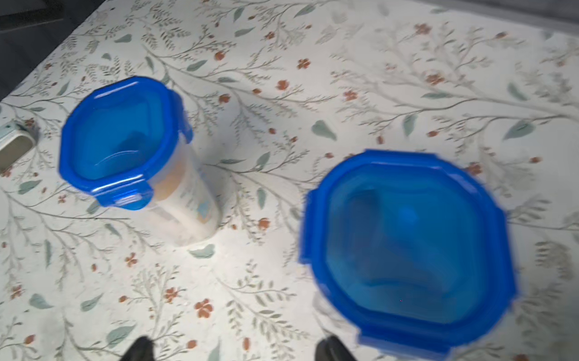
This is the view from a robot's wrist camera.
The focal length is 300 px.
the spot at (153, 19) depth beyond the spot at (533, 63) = 3.6 in
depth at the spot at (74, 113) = 7.4 in
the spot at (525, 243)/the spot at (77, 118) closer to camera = the spot at (77, 118)
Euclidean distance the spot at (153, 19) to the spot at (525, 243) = 21.1 in
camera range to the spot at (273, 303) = 10.7 in
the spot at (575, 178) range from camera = 12.3 in
